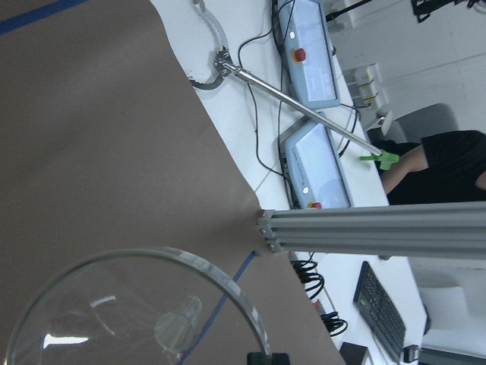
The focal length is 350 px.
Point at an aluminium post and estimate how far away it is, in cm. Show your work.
Position in the image: (379, 228)
Endpoints: (373, 207), (373, 254)
Span in pixels = 254 - 207 = 47 px
True span ~ 6.2 cm
Depth = focal length * true span / span in pixels = 350 * 6.2 / 47 = 46.2 cm
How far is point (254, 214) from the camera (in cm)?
54.3
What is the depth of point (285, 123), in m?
0.813
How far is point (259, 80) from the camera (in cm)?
70.7
